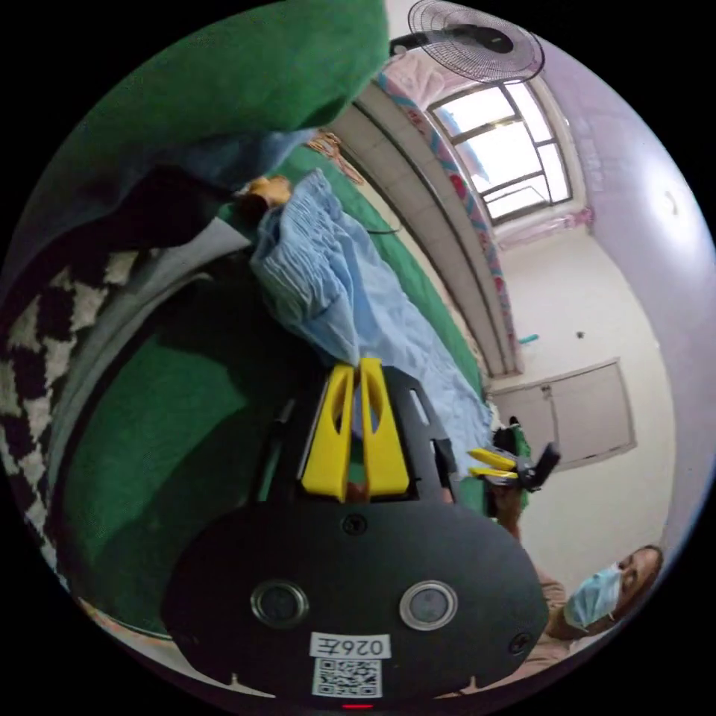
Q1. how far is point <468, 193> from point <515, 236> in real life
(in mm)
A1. 3183 millimetres or so.

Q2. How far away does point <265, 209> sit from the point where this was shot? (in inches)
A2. Roughly 9.0 inches from the viewpoint.

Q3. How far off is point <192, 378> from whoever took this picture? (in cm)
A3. 15.0 centimetres or so.

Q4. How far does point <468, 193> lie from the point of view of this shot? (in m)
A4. 0.957 metres.

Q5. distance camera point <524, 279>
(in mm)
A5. 2949 millimetres from the camera.

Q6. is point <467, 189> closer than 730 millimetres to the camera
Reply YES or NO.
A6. NO.

